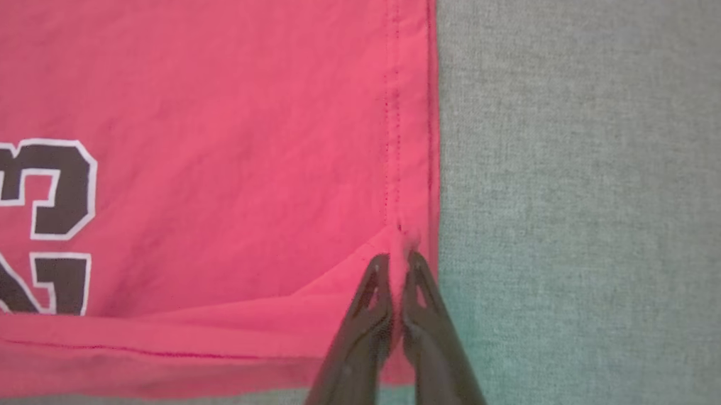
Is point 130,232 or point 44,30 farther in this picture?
point 44,30

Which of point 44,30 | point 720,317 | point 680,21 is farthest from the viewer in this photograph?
point 44,30

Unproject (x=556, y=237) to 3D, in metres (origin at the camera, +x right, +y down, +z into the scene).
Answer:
(0.079, 0.014, 0.135)

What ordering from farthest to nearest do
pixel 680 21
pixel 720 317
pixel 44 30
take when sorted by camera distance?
pixel 44 30 → pixel 680 21 → pixel 720 317

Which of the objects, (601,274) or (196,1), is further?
(196,1)

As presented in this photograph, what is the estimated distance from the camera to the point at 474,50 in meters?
0.151

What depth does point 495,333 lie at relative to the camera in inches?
5.22

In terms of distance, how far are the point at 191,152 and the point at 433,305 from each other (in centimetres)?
12.2

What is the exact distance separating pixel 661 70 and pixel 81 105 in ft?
0.824

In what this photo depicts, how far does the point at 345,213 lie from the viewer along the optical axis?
0.468 ft

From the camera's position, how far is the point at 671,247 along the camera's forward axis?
0.130 meters

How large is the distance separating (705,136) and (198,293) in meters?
0.222

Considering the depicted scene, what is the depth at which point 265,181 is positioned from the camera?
0.148 metres

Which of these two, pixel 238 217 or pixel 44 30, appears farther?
pixel 44 30

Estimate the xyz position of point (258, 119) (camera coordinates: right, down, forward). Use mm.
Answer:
(-42, -34, 153)

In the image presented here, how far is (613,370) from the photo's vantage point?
126mm

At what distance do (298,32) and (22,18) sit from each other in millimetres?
131

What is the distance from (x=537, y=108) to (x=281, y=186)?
0.111 metres

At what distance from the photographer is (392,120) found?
0.146m

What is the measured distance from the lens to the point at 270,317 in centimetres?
13.1

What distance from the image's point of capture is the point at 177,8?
165mm

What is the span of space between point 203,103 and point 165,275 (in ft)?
0.240

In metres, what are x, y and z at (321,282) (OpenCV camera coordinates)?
(-0.016, 0.032, 0.138)
